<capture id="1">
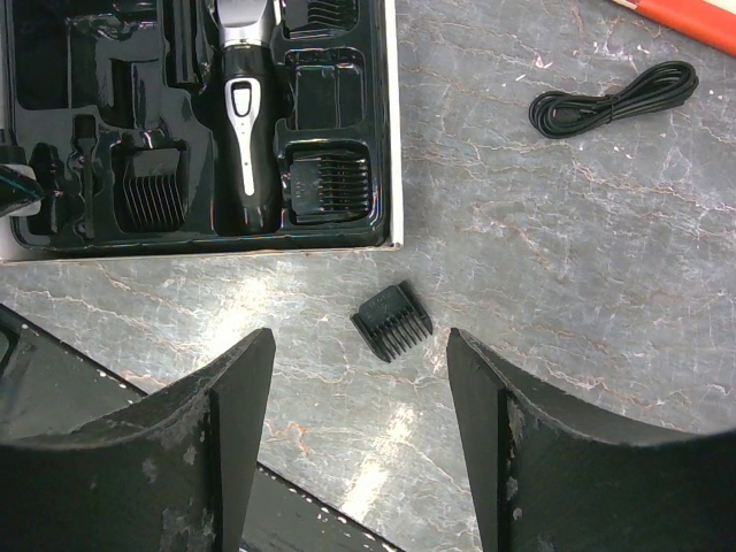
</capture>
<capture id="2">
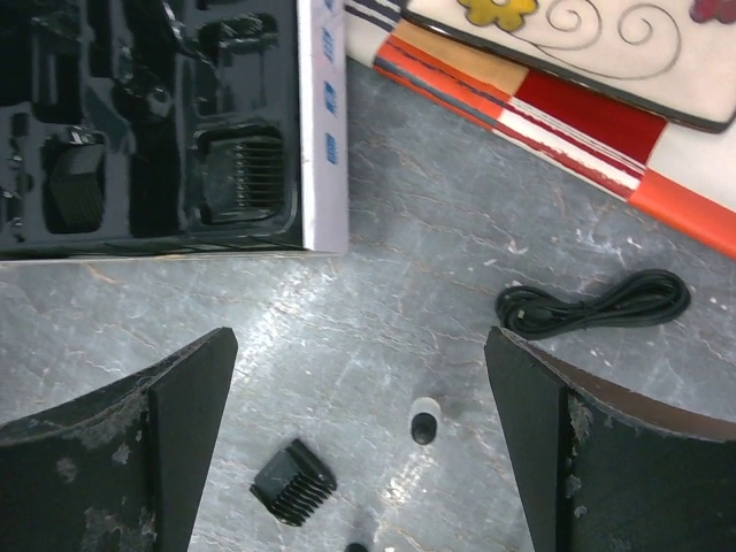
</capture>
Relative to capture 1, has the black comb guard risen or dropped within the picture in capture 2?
dropped
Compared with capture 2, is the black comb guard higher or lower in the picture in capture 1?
higher
